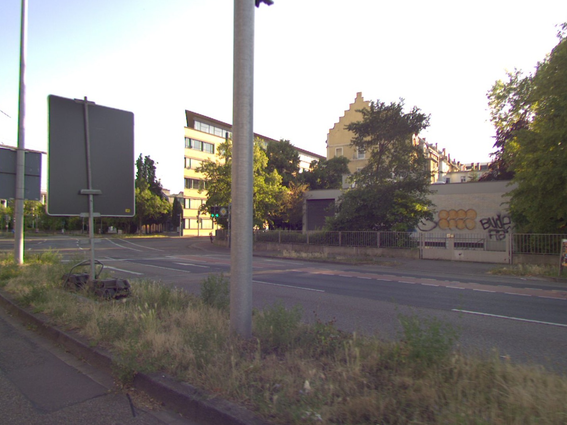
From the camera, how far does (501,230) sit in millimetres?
28945

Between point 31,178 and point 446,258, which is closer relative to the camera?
point 31,178

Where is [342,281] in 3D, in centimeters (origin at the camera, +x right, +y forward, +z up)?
(182, 1223, -206)

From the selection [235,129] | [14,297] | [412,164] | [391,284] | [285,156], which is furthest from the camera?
[285,156]

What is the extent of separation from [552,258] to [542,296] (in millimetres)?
8421

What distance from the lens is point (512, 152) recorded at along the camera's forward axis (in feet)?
148

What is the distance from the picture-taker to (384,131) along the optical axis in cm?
2204

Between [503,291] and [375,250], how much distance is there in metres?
11.5

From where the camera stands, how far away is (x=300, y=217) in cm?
3689

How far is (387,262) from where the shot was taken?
1924 cm

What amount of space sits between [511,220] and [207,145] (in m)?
56.8

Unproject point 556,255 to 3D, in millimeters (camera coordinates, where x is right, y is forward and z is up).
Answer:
(11065, 15983, -1713)

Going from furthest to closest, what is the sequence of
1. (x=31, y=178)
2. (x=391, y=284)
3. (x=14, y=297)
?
(x=31, y=178), (x=391, y=284), (x=14, y=297)

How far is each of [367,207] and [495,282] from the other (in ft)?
33.5

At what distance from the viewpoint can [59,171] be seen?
6.78m

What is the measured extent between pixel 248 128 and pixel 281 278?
8531 millimetres

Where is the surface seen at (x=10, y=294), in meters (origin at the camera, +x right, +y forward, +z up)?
(-5.38, 7.85, -1.56)

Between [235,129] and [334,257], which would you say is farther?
[334,257]

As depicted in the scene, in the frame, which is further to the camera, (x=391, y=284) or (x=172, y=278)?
(x=172, y=278)

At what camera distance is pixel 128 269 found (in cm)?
1548

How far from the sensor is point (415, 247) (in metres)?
20.3

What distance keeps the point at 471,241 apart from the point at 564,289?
20604 mm

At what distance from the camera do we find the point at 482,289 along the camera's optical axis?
33.8 feet
